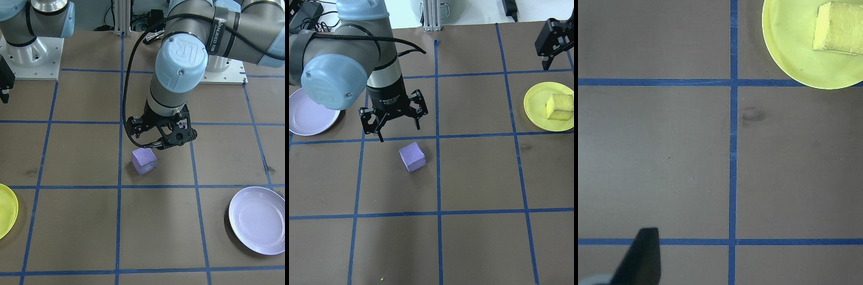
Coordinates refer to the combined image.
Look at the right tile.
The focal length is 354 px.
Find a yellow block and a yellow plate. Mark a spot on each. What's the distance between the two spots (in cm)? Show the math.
Yellow block: pixel (845, 28), depth ≈ 42.8 cm
Yellow plate: pixel (790, 21), depth ≈ 48.3 cm
Difference across the image ≈ 6.2 cm
Depth difference = 48.3 - 42.8 = 5.5 cm
Distance = √(difference across the image² + depth difference²) = √(6.2² + 5.5²) = 8.3 cm
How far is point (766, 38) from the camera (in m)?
0.475
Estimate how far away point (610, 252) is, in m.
0.531
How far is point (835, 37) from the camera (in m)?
0.428
